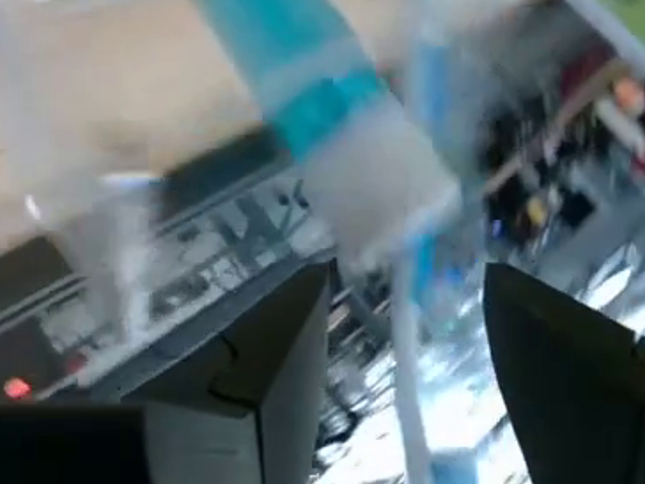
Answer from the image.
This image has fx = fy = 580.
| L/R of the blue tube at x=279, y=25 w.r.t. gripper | Left. |
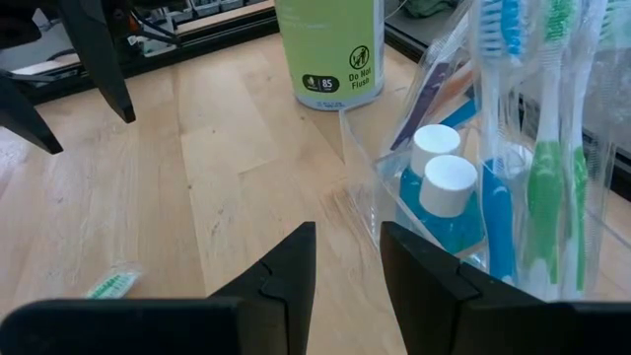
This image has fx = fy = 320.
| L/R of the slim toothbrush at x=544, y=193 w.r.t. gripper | Right. |
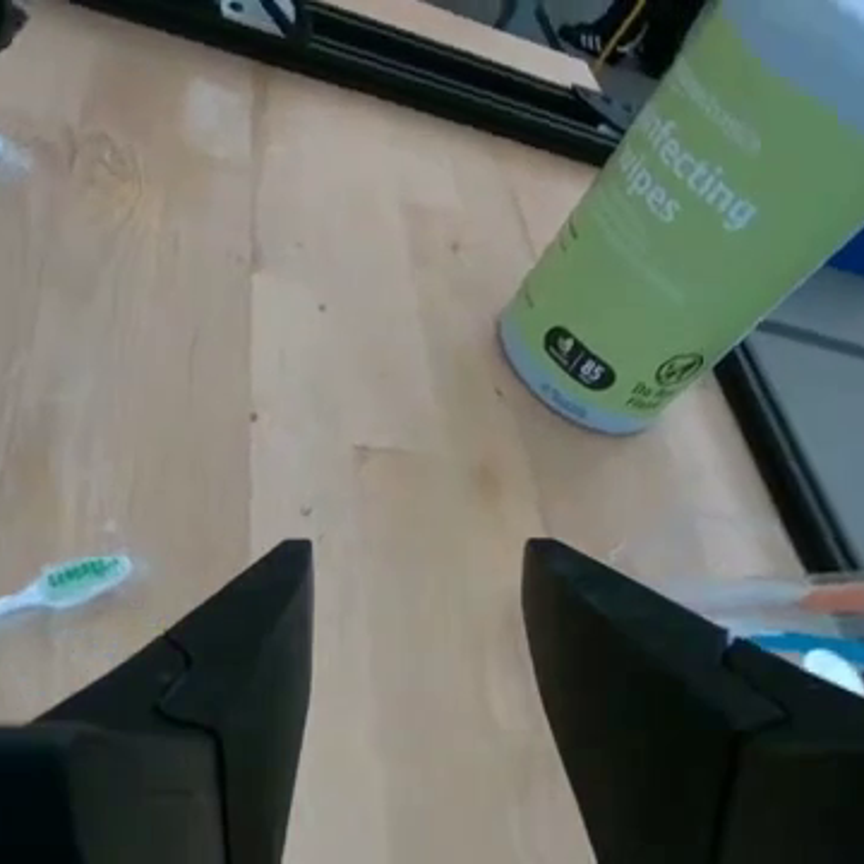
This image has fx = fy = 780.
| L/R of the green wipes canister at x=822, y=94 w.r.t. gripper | Right. |
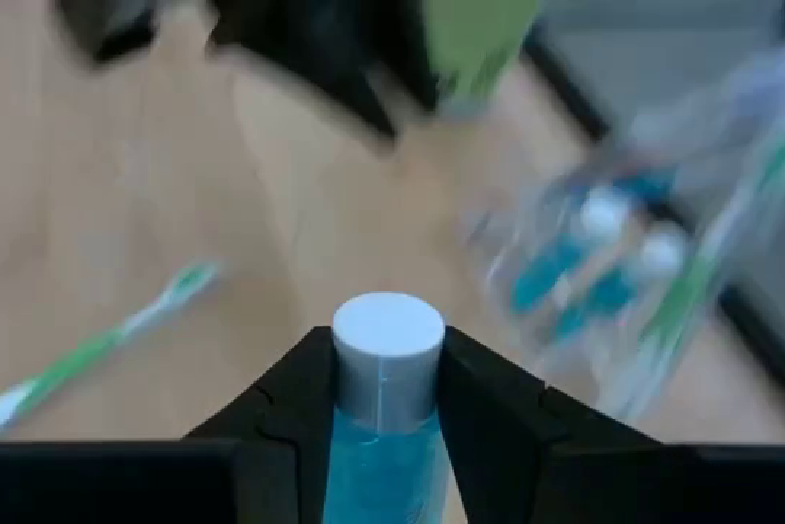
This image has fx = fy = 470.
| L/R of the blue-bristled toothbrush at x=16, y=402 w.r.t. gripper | Left. |
